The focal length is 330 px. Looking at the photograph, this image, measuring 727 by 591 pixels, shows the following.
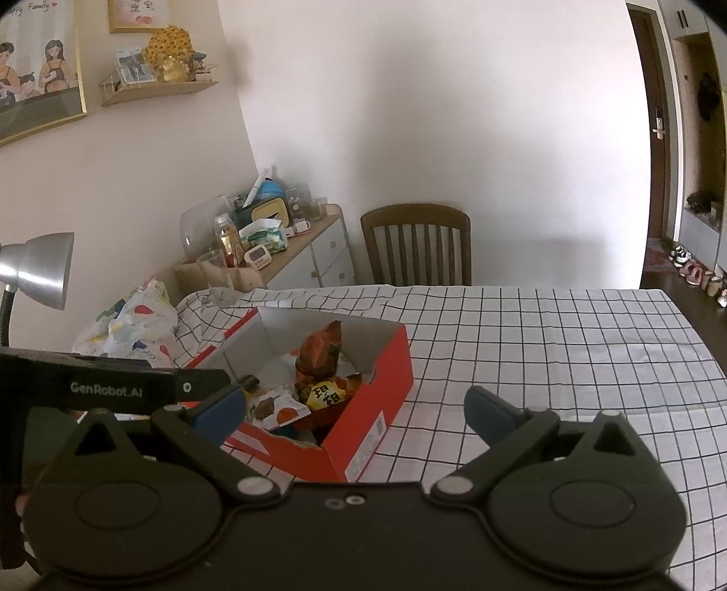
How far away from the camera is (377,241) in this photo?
1.334m

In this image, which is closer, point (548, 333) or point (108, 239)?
point (548, 333)

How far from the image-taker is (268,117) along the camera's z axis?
1.189 metres

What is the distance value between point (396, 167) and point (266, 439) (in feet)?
3.603

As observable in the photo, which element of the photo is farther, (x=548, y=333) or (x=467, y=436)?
(x=548, y=333)

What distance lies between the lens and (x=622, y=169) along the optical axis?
857 mm

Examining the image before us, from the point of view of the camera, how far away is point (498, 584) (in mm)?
32

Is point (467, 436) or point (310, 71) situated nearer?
point (467, 436)

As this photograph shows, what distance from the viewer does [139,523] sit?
0.128 feet

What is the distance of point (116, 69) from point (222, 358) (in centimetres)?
86.5

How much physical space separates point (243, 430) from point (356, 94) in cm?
116.3

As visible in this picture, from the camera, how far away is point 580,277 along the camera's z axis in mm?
1139

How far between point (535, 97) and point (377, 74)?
0.559 m

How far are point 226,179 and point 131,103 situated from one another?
50.4cm

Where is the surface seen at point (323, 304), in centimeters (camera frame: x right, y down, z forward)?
(-7.2, -1.0, 73.1)

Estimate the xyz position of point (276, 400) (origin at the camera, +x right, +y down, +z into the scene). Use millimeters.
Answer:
(-97, 111, 395)

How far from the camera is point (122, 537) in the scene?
1.36 inches

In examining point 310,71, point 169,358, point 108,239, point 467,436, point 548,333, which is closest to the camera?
point 467,436

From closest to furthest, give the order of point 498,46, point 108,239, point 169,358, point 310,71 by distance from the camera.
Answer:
point 169,358, point 108,239, point 498,46, point 310,71

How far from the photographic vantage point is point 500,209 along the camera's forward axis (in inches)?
44.30

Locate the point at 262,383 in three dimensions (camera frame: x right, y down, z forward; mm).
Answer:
(-158, 123, 542)

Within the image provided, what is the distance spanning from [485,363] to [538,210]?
2.885ft

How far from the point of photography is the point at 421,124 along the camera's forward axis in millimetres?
1053
